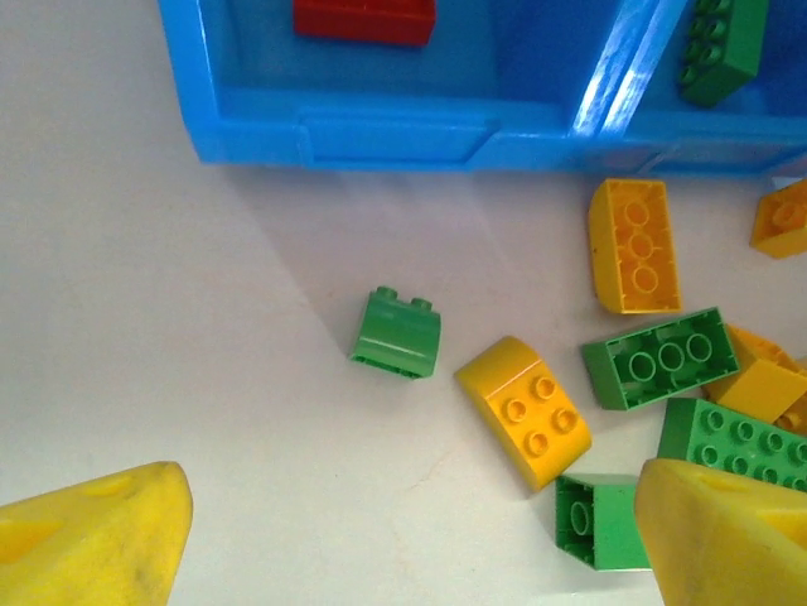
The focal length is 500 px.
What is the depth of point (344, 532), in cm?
20.3
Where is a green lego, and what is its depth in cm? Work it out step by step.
Position in the image: (643, 366)
Edges: (592, 381), (728, 339)
Size in the image = √((728 - 592)² + (381 - 339)²) = 142 px
Actual size ≈ 6.6 cm
Depth = focal length × actual size / size in the image = 500 × 6.6 / 142 = 23.2 cm
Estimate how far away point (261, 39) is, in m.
0.230
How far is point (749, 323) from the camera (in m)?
0.260
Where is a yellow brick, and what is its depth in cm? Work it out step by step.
Position in the image: (508, 381)
Edges: (487, 351), (567, 467)
Size in the image = √((567 - 487)² + (467 - 351)²) = 141 px
Actual size ≈ 6.0 cm
Depth = focal length × actual size / size in the image = 500 × 6.0 / 141 = 21.3 cm
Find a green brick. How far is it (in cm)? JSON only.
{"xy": [595, 523], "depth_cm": 19.2}
